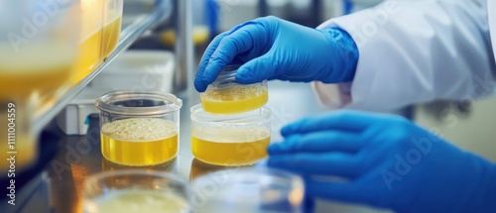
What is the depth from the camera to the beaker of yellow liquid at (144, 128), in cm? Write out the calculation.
Edges: (99, 128), (179, 128)
True span parallel to the image plane ≈ 6.6 cm
Apparent span = 179 - 99 = 80 px
Focal length ≈ 920 px
Depth = focal length × true span / apparent span = 920 × 6.6 / 80 = 75.9 cm
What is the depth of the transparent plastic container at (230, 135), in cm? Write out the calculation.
Edges: (190, 135), (270, 135)
True span parallel to the image plane ≈ 6.5 cm
Apparent span = 270 - 190 = 80 px
Depth = focal length × true span / apparent span = 920 × 6.5 / 80 = 74.8 cm
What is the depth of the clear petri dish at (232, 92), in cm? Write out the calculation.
Edges: (200, 93), (268, 93)
True span parallel to the image plane ≈ 5.5 cm
Apparent span = 268 - 200 = 68 px
Depth = focal length × true span / apparent span = 920 × 5.5 / 68 = 74.4 cm
